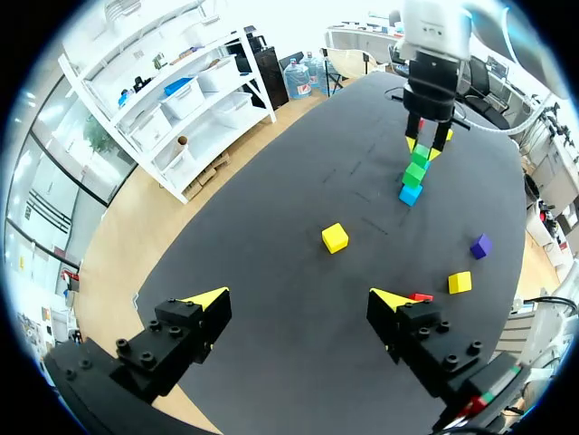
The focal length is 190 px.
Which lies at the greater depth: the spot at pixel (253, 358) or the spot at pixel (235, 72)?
Out of the spot at pixel (253, 358) and the spot at pixel (235, 72), the one further from the camera is the spot at pixel (235, 72).
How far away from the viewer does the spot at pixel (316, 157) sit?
The z-distance from the camera to the spot at pixel (316, 157) is 39.0 cm.
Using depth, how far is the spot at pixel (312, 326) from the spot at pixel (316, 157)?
In the real scene, the spot at pixel (312, 326) and the spot at pixel (316, 157) are separated by 32.5 cm, point to point.
